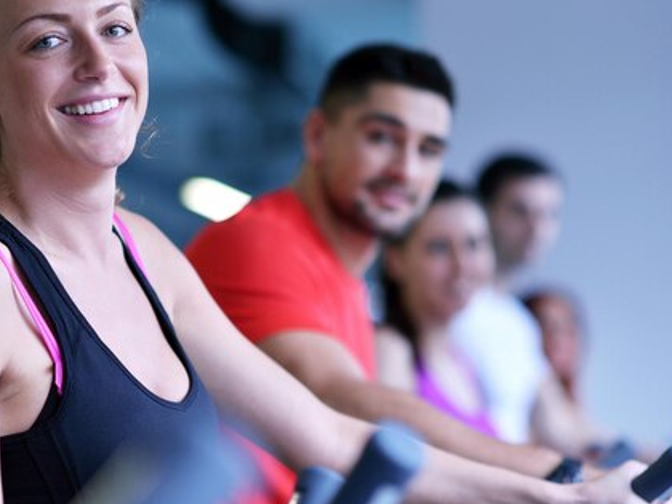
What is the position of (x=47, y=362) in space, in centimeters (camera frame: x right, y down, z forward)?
(-29, 11, 156)

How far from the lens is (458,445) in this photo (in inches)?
88.8

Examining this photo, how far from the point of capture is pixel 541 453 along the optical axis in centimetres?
215

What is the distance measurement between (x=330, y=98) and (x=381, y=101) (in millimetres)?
171

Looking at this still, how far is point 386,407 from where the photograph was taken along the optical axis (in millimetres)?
2351

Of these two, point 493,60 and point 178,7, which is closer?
point 493,60

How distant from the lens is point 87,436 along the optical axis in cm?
157

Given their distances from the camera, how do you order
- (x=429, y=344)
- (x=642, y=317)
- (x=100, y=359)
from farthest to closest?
(x=642, y=317) → (x=429, y=344) → (x=100, y=359)

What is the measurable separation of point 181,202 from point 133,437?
10.8 meters

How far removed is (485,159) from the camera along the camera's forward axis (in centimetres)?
688

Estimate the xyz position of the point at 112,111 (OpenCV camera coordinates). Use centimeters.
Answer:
(-25, -15, 168)

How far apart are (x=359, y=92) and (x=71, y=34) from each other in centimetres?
146

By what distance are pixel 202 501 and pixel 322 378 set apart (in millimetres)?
1293

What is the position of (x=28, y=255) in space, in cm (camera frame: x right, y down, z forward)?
(-33, 0, 161)

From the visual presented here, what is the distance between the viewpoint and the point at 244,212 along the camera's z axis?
272cm

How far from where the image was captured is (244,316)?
2.53m

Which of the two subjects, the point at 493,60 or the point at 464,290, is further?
the point at 493,60

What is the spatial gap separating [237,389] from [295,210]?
0.96 m

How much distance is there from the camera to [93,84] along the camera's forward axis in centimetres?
166

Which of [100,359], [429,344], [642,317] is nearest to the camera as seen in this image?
[100,359]

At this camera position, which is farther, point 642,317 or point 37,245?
point 642,317

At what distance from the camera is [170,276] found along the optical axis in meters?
1.96

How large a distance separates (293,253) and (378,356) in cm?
79
